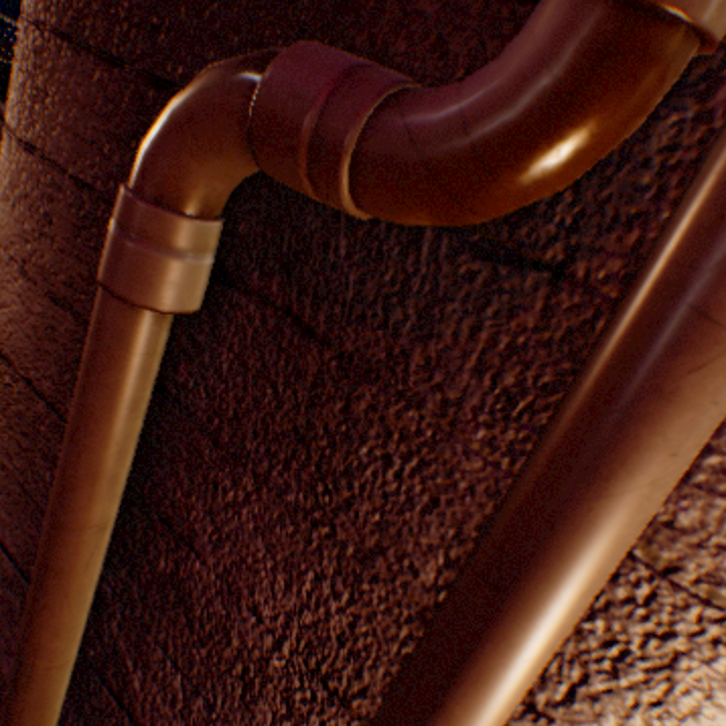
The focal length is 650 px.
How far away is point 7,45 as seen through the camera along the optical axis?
25.6 metres

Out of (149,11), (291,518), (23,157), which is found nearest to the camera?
(291,518)

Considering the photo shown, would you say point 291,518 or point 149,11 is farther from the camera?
point 149,11

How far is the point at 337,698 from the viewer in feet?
5.36

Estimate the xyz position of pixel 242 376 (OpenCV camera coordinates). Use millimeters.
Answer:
(-332, 39, 1730)

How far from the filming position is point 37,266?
7.39 feet

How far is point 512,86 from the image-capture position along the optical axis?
37.4 inches

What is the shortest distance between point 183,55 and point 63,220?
0.73 m

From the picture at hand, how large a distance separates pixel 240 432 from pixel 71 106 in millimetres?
1218

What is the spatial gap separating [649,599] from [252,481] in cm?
98

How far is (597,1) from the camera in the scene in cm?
88

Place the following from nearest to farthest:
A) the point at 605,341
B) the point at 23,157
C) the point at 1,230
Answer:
the point at 605,341 < the point at 23,157 < the point at 1,230

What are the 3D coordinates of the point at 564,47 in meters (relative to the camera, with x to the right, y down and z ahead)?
(0.26, -0.41, 0.91)

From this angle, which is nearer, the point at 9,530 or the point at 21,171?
the point at 21,171

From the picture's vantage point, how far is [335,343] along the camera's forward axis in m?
1.55

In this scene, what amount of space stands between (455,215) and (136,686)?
1.96 metres

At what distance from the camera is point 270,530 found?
67.6 inches

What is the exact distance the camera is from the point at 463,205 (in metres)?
1.05

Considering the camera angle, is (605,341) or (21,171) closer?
(605,341)

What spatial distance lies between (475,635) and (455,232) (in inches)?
30.4

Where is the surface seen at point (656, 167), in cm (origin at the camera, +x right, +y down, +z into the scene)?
(48, -32, 115)

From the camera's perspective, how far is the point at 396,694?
115cm

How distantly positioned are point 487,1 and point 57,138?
1.50 meters
